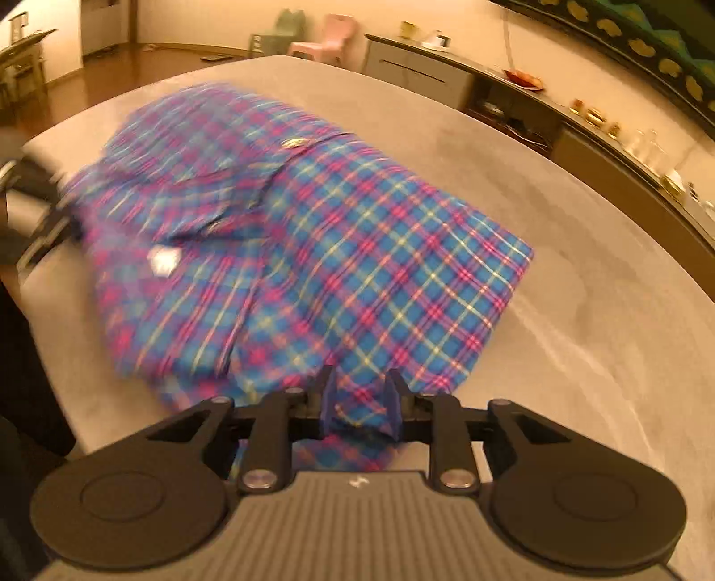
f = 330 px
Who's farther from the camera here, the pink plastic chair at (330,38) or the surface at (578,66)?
The pink plastic chair at (330,38)

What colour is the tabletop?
Beige or light tan

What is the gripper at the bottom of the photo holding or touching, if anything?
It doesn't appear to be holding anything

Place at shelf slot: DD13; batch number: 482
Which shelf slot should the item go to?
Shelf slot DD13

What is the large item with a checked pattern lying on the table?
It is a piece of checked cloth that looks like a shirt, partly folded.

